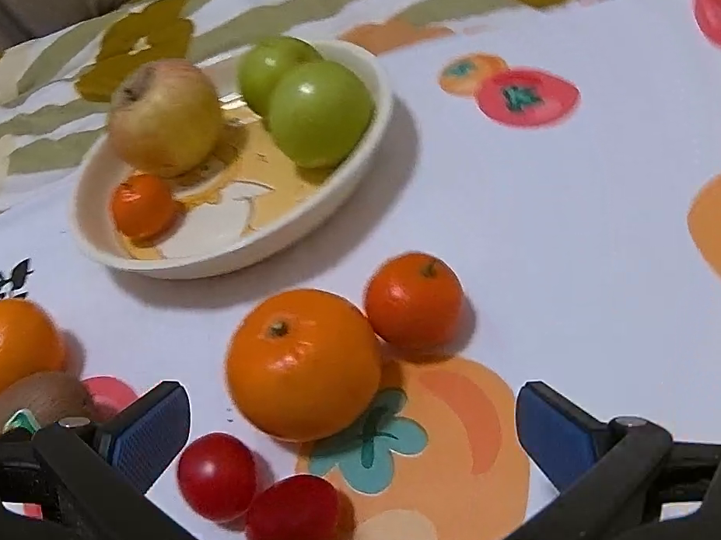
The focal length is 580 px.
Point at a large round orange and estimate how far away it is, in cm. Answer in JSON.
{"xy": [302, 355], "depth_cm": 19.7}
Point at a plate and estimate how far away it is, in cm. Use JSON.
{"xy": [251, 200], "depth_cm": 31.6}
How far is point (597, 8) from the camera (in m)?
0.369
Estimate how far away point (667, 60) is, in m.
0.310
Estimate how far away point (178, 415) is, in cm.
12.3
